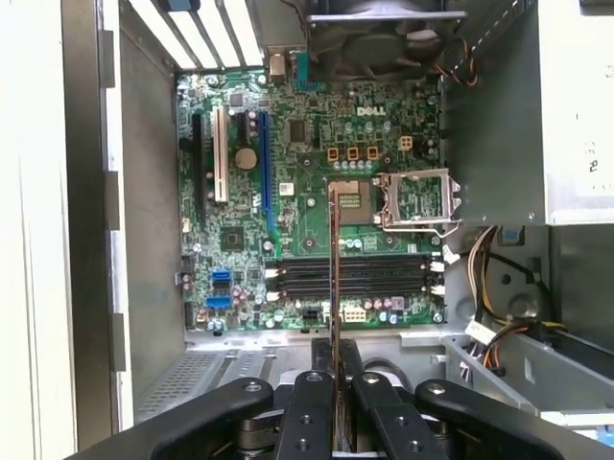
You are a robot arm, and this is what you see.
[INFO] the surface at (66,170) camera range (metres): 0.200
[INFO] the surface at (292,115) camera range (metres): 0.354
[INFO] the surface at (80,422) to the surface at (66,170) straight line (metres): 0.135
[INFO] the surface at (394,57) / the surface at (292,115) distance (metres): 0.116
